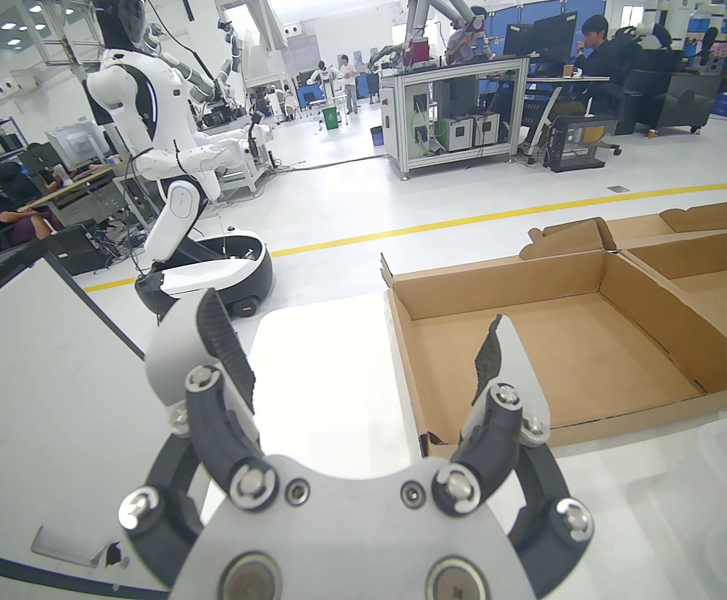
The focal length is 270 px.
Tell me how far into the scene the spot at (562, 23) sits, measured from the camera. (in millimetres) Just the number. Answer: 1946
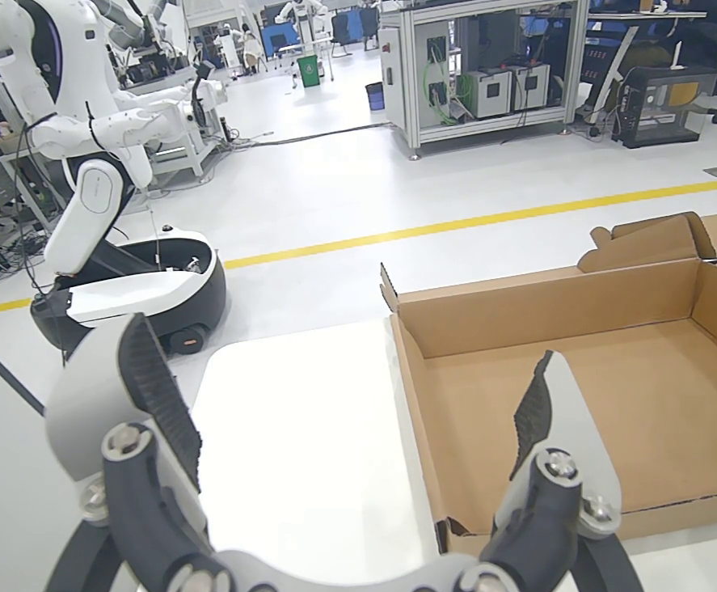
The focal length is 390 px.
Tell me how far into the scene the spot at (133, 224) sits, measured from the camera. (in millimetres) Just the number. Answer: 2912
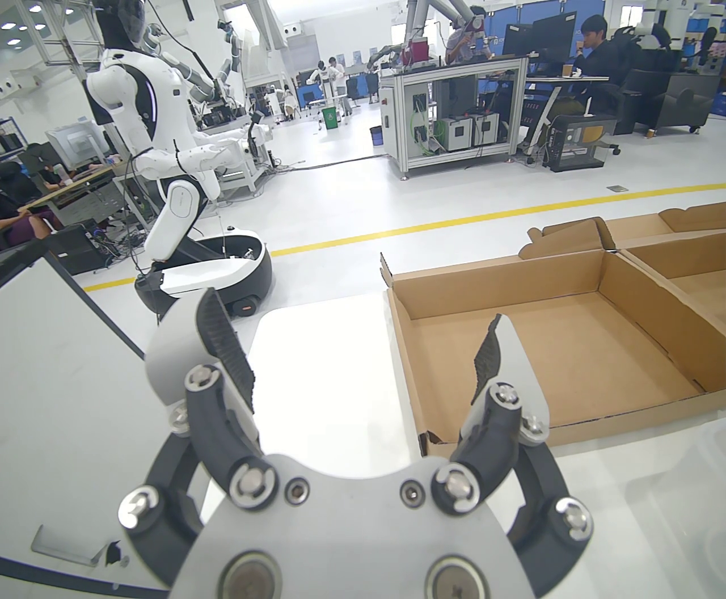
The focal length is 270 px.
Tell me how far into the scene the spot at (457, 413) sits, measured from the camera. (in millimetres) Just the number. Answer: 295
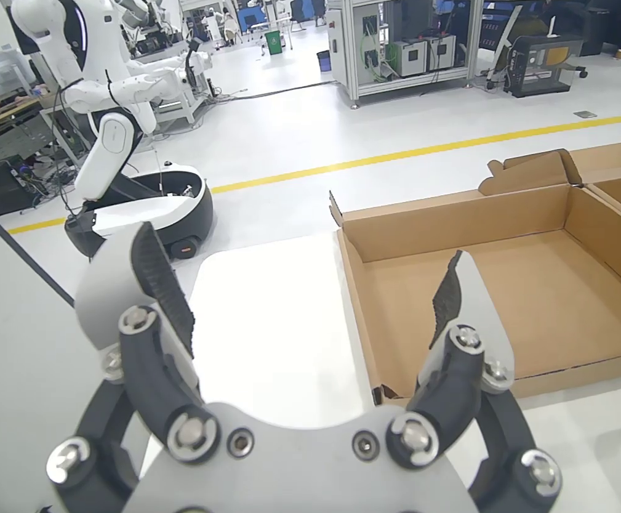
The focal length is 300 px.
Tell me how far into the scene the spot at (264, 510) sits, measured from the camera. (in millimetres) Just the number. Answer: 54
